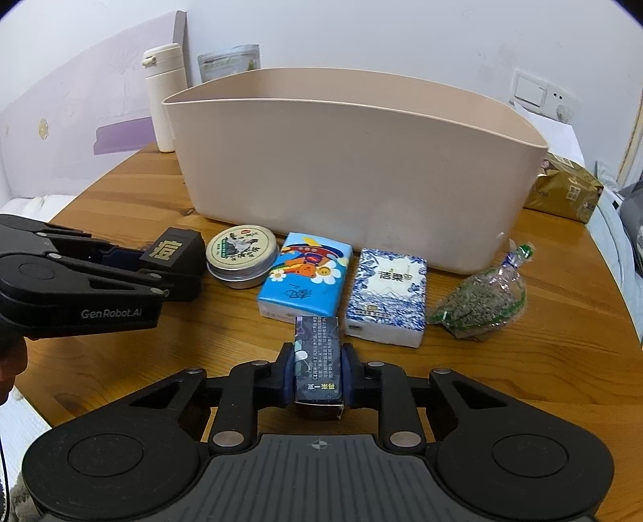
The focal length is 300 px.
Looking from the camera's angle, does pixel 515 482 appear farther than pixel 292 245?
No

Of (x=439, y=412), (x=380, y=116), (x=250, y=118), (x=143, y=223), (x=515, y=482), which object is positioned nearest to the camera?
(x=515, y=482)

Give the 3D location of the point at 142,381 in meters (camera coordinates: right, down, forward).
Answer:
(-0.108, 0.061, 0.155)

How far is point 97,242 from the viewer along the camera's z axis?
0.159m

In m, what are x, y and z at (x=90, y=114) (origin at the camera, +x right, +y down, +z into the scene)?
(-0.725, -0.534, 0.626)

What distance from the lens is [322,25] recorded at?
0.474 m

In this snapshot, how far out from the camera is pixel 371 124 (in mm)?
143

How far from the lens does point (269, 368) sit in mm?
100

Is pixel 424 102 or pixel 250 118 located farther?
pixel 424 102

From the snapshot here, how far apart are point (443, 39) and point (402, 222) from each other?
569mm

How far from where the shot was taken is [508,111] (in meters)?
0.215

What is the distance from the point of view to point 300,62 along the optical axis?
549mm

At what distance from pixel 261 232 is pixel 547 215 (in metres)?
0.351

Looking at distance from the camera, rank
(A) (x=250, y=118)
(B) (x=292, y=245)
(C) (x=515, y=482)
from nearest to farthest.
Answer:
(C) (x=515, y=482) < (A) (x=250, y=118) < (B) (x=292, y=245)

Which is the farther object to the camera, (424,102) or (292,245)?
(424,102)

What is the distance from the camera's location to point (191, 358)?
0.554ft

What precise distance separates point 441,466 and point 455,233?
0.539ft

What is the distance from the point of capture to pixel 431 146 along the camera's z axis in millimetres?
142

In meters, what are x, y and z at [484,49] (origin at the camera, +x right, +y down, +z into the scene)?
(0.348, -0.492, 0.417)

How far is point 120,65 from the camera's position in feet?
1.731

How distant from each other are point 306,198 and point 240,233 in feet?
0.194

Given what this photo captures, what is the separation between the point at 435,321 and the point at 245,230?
0.152 meters

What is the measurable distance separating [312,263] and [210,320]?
7.7 centimetres
